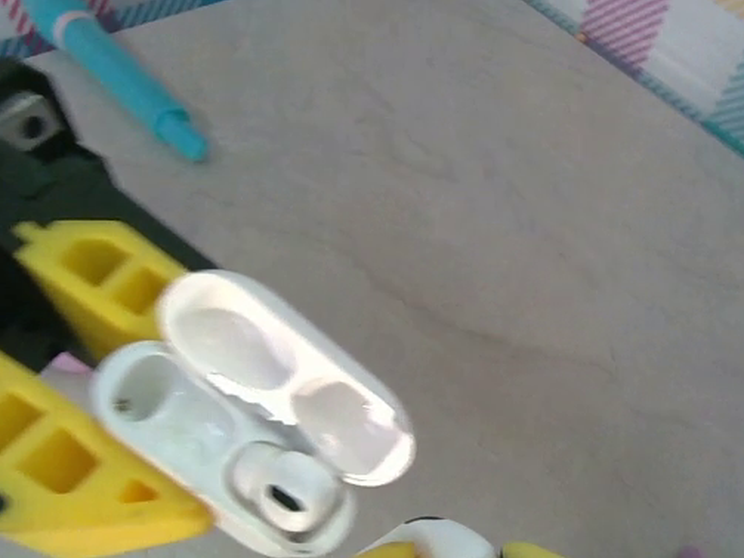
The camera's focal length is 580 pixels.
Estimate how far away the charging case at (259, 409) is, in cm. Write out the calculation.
Physical size ≈ 4.0 cm
Edge pixels: (191, 490), (323, 335)
Apparent size = √((323 - 191)² + (490 - 335)²) = 204 px
Depth = focal length · physical size / apparent size = 580 · 4.0 / 204 = 11.4 cm
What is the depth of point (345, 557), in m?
0.313
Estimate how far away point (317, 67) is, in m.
0.529
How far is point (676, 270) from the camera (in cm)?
44.4
